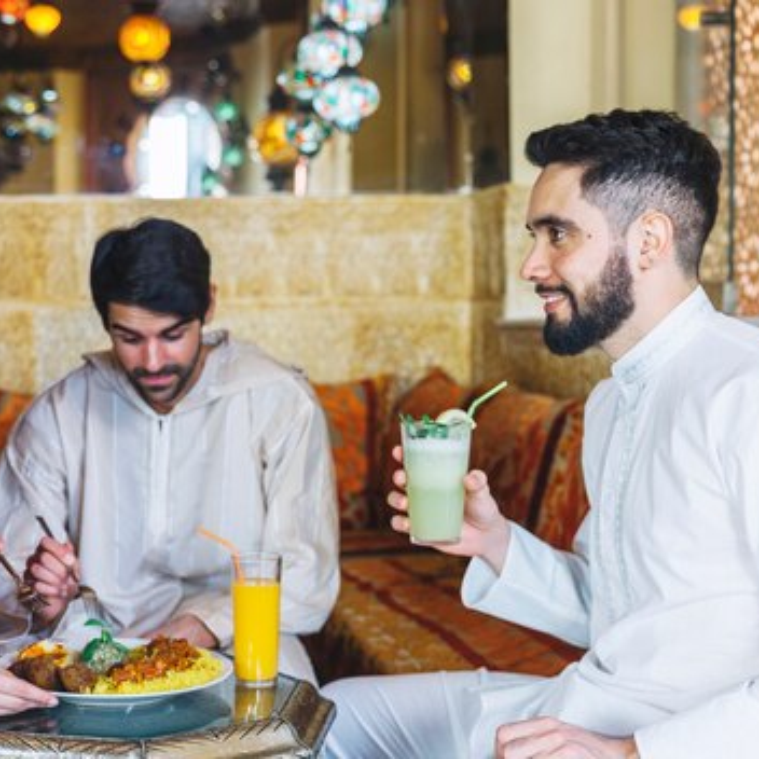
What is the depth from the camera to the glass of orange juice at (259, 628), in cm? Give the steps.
Edges: (256, 553), (256, 687)
True size across the line of sight ≈ 21.7 cm
Apparent size = 687 − 553 = 134 px
Focal length ≈ 1540 px
Depth = focal length × true size / apparent size = 1540 × 21.7 / 134 = 249.4 cm
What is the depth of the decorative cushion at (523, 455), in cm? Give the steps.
Edges: (545, 394), (509, 518)
True size across the line of sight ≈ 37.0 cm
Apparent size = √((545 − 509)² + (518 − 394)²) = 129 px
Depth = focal length × true size / apparent size = 1540 × 37.0 / 129 = 441.7 cm
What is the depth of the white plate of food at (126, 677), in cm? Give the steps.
Edges: (11, 668), (232, 665)
True size across the line of sight ≈ 33.3 cm
Apparent size = √((232 − 11)² + (668 − 665)²) = 221 px
Depth = focal length × true size / apparent size = 1540 × 33.3 / 221 = 232.0 cm
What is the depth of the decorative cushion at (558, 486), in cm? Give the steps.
Edges: (583, 403), (551, 545)
True size across the line of sight ≈ 37.8 cm
Apparent size = √((583 − 551)² + (545 − 403)²) = 146 px
Depth = focal length × true size / apparent size = 1540 × 37.8 / 146 = 398.7 cm
